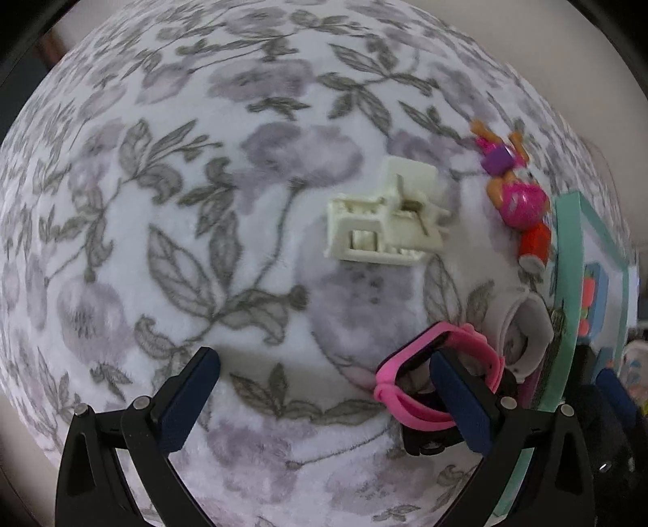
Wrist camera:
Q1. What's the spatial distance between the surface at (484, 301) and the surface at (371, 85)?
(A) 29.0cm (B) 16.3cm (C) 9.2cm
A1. B

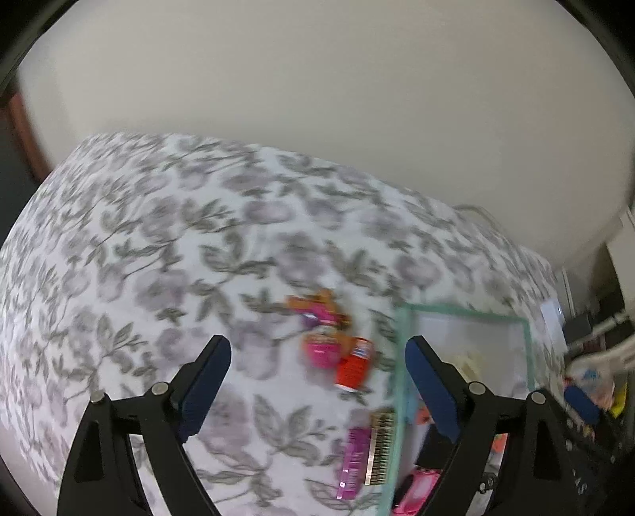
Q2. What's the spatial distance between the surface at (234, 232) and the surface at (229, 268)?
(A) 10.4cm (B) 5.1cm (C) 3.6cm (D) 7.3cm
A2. B

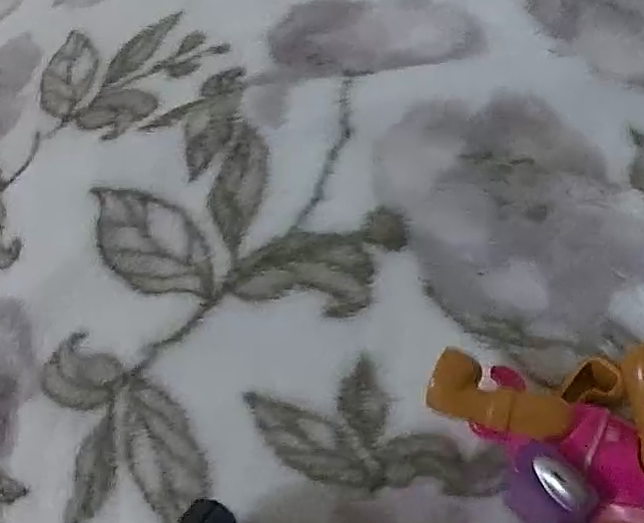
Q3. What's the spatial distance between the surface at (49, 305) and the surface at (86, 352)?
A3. 2.1cm.

